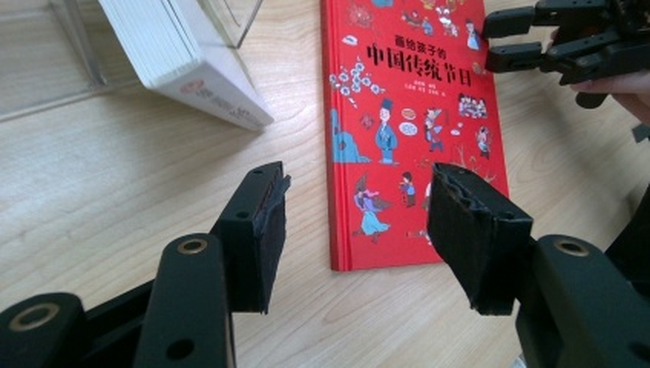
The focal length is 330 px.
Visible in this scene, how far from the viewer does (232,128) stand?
0.665ft

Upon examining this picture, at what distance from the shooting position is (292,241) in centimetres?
20.8

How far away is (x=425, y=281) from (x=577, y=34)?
26.3 cm

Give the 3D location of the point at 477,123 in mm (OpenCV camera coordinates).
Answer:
(134, -53, 290)

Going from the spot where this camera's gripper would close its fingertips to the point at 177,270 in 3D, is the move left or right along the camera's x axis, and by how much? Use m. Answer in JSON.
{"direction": "left", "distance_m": 0.038}

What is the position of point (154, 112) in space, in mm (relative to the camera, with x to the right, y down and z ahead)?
(-95, -40, 184)

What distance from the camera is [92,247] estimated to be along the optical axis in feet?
0.532

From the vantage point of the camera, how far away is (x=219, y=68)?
0.091 meters

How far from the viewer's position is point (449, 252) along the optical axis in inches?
3.64

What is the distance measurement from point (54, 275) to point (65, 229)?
0.070ft

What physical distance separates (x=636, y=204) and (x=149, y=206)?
1.791 feet

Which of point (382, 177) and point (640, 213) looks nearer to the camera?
point (382, 177)

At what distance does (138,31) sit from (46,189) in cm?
12.9

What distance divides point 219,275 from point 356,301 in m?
0.176

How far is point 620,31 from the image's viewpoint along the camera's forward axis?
256 mm

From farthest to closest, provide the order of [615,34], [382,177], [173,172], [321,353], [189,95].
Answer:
[615,34] → [382,177] → [321,353] → [173,172] → [189,95]

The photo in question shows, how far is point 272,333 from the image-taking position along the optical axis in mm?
194

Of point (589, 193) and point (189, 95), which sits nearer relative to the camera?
point (189, 95)

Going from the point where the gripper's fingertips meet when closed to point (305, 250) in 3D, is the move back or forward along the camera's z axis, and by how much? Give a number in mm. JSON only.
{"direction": "forward", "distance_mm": 98}

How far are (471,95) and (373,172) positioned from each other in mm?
134

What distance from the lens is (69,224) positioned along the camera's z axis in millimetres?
160

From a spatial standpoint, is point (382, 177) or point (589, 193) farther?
point (589, 193)

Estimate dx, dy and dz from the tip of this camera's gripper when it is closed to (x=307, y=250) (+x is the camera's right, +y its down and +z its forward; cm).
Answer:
(-2.1, 3.5, 9.8)

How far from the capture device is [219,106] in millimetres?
119

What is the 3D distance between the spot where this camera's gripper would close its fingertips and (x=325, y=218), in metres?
0.109

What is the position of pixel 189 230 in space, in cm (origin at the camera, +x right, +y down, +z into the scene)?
(-7.5, 2.6, 18.3)

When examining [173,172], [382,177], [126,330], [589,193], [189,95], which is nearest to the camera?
[126,330]
